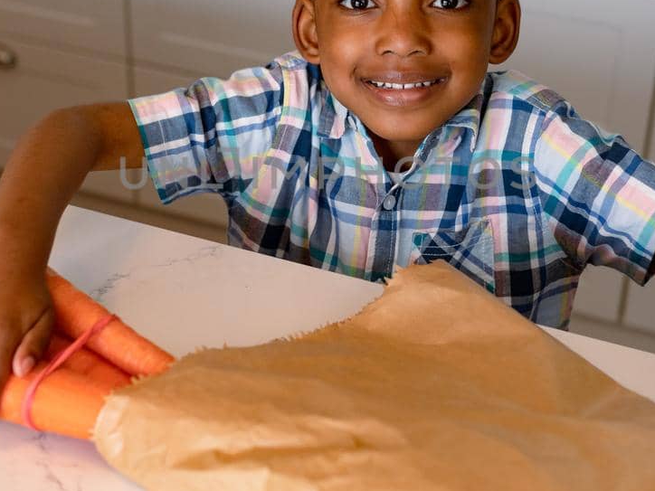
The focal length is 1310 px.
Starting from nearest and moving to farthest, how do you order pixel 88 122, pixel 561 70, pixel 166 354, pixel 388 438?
pixel 388 438, pixel 166 354, pixel 88 122, pixel 561 70

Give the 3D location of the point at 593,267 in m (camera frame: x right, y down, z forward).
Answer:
(0.43, 0.03, 2.14)

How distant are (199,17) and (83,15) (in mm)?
232

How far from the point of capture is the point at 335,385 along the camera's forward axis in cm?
79

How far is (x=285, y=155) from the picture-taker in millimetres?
1235

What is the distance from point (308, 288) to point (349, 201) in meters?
0.24

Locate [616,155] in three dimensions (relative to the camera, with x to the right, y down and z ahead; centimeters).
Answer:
(25, -8, 113)

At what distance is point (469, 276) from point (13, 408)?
51cm

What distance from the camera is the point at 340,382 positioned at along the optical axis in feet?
2.61

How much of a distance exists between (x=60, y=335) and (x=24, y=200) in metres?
0.14

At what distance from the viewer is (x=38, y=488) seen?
0.82 m

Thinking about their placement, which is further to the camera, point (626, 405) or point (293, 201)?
point (293, 201)

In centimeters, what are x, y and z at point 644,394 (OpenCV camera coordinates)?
(22, 10, 92)

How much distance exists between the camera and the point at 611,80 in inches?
78.3

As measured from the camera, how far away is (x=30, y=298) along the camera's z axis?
35.9 inches

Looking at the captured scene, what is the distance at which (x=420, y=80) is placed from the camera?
1.11m

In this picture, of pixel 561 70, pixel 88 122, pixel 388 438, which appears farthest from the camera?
pixel 561 70

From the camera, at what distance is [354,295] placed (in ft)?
3.29

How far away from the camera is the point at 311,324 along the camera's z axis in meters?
0.97

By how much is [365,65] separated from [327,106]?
0.11 metres

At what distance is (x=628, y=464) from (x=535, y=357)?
0.11 meters

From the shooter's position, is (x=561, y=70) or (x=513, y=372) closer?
(x=513, y=372)

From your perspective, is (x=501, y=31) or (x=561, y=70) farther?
(x=561, y=70)
